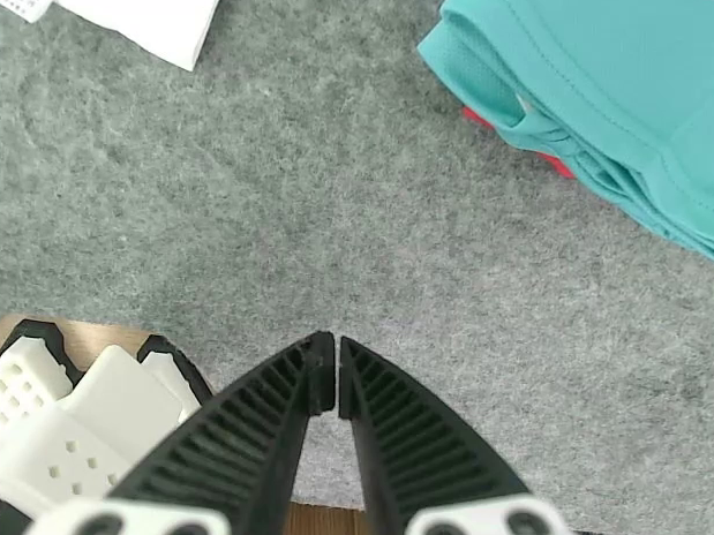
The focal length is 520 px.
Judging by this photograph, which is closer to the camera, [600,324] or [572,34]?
[572,34]

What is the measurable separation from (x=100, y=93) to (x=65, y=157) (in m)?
0.030

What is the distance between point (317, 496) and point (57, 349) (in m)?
0.149

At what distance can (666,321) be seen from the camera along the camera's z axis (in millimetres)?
247

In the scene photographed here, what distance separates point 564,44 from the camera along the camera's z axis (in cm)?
15.9

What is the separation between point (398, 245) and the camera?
0.742 ft

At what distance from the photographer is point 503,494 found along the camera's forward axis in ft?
0.277

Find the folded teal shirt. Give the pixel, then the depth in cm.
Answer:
[615,91], 16.6 cm

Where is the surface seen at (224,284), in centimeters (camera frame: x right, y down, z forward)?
(-5.8, 0.7, 23.0)

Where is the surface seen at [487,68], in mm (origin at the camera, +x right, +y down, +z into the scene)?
(43, -65, 169)

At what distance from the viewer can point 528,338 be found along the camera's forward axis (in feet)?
0.813

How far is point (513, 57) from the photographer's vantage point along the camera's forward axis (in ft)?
0.509

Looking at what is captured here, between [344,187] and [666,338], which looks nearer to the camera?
[344,187]

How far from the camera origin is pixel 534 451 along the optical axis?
275 millimetres

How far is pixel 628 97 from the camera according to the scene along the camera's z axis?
0.167 m

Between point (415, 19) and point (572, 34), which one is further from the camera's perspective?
point (415, 19)

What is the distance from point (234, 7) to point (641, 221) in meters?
0.170

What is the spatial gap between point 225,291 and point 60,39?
0.113 metres
